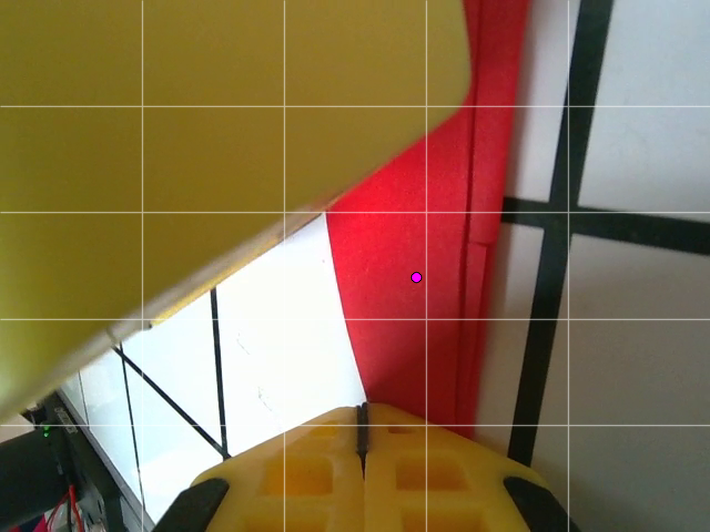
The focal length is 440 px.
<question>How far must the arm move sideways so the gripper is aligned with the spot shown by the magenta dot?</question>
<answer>0.3 inches right</answer>
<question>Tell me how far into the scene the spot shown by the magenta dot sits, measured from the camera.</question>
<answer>3.0 inches</answer>
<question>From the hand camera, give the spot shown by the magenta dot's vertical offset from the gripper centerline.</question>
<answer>1.5 inches up</answer>
